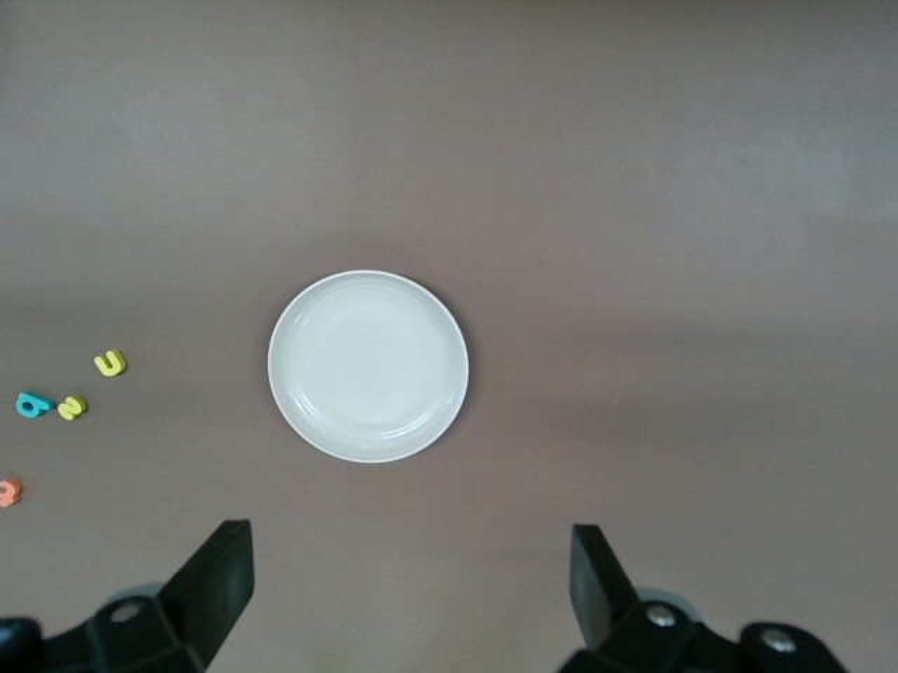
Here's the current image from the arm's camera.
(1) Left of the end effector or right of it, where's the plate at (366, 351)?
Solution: Left.
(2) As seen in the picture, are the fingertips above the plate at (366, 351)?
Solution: No.
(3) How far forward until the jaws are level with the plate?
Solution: About 39.7 cm.
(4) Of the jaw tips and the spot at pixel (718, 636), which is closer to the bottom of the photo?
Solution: The spot at pixel (718, 636).
